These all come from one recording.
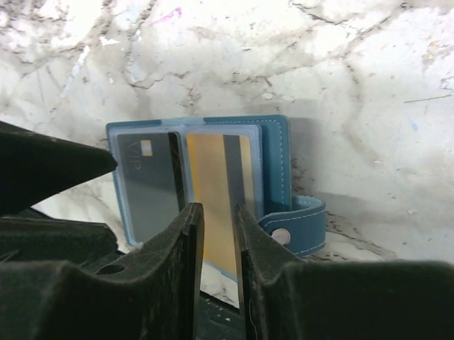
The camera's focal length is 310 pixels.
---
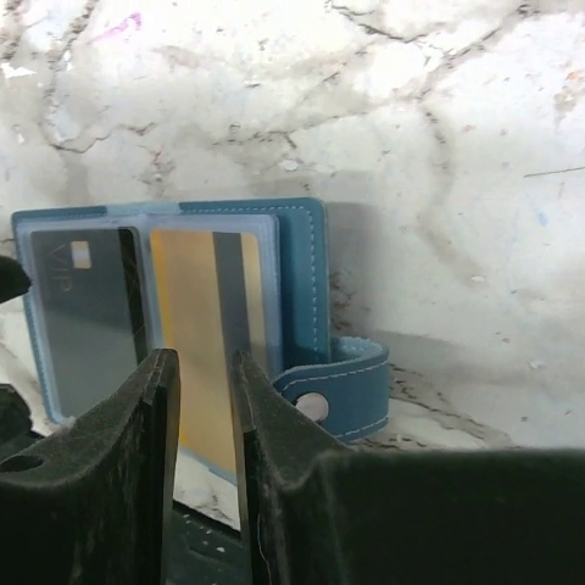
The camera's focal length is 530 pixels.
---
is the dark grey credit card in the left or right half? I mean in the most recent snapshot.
left
